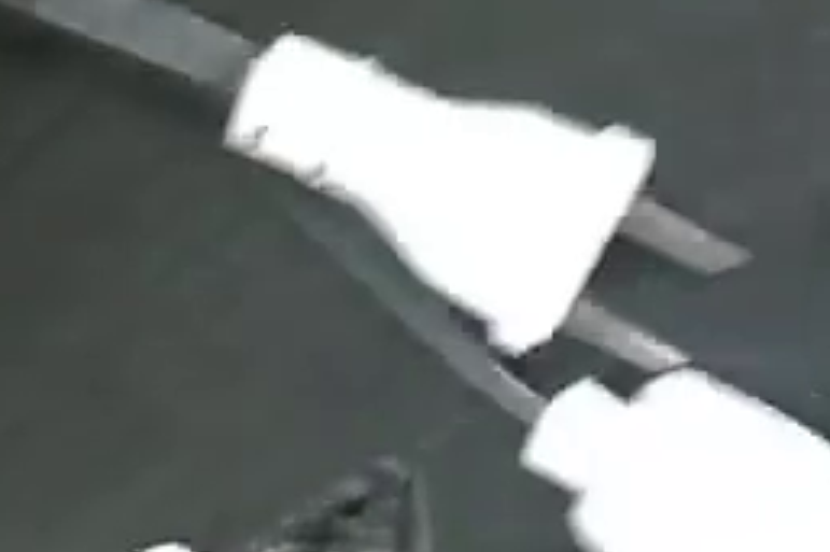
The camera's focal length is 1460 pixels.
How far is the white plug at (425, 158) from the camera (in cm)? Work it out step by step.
Actual span ~ 4.0 cm
Edges: (255, 60), (599, 259)
Span in pixels = sqrt((599 - 255)**2 + (259 - 60)**2) = 397 px
Distance from the camera = focal length * actual span / span in pixels = 1460 * 4.0 / 397 = 14.7 cm
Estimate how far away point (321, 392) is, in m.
0.163
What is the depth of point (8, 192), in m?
0.155
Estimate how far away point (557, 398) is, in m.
0.163
